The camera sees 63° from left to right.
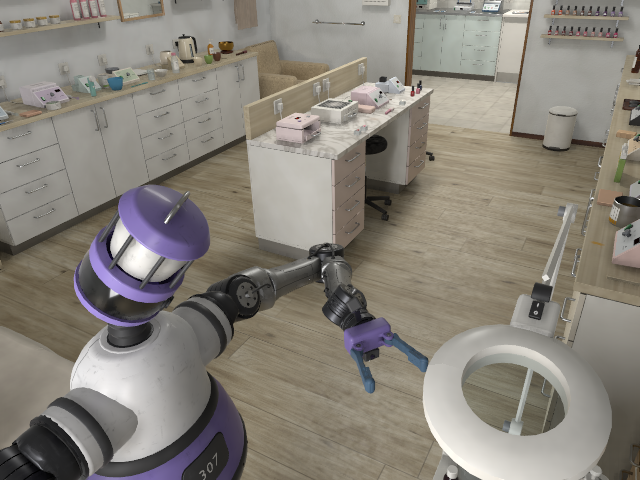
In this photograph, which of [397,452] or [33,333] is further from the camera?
[33,333]

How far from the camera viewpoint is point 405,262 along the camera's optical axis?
10.773 feet

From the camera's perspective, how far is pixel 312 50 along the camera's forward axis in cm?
604.8

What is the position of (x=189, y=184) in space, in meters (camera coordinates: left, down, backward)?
(1.127, -0.479, -4.471)

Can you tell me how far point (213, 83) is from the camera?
15.510ft

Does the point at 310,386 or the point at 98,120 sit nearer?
the point at 310,386

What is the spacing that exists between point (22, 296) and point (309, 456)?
2062 millimetres

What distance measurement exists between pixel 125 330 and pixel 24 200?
3.022 m

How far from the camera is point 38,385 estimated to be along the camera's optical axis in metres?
1.434

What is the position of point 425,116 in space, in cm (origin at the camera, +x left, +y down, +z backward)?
(-84.1, -98.4, -412.7)

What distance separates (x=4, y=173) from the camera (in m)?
3.234

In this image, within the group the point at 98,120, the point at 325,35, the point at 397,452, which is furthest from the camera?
the point at 325,35

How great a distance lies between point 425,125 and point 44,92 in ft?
9.005

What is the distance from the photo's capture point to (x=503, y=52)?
7.193 meters

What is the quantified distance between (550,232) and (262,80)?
131.05 inches

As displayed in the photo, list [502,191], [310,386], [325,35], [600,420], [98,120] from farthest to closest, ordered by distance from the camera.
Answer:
[325,35]
[502,191]
[98,120]
[310,386]
[600,420]

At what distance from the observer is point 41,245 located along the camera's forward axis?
11.798ft

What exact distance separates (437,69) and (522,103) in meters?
2.832

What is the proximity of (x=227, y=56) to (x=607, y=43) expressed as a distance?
136.77 inches

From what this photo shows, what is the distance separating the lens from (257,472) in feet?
6.537

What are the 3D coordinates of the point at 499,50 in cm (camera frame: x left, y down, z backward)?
(-249.8, -263.7, -720.7)

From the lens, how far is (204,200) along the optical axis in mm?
4176

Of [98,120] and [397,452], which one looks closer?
[397,452]
